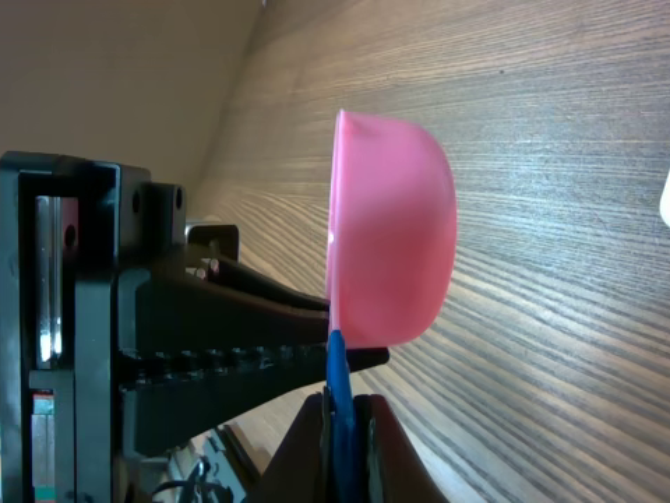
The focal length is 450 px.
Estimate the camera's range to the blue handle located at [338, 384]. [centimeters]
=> approx. 8.9 cm
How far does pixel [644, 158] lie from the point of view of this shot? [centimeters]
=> approx. 20.8 cm
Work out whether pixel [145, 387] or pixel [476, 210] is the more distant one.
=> pixel [476, 210]
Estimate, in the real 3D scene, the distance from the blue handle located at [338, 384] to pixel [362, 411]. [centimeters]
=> approx. 0.8 cm
